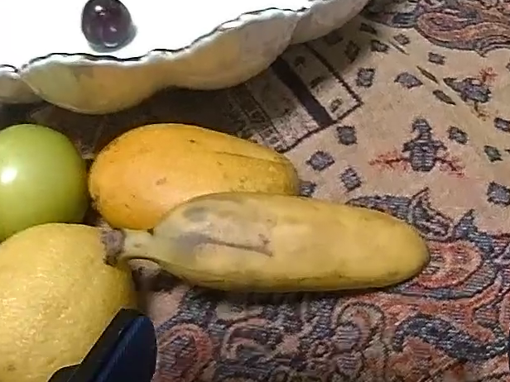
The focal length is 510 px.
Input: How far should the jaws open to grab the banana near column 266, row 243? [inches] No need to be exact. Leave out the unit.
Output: 1
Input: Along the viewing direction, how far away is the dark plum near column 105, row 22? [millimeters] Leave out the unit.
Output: 223
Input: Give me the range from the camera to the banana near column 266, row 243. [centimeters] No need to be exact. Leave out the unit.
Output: 14
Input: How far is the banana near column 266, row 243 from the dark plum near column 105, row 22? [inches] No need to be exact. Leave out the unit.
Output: 6
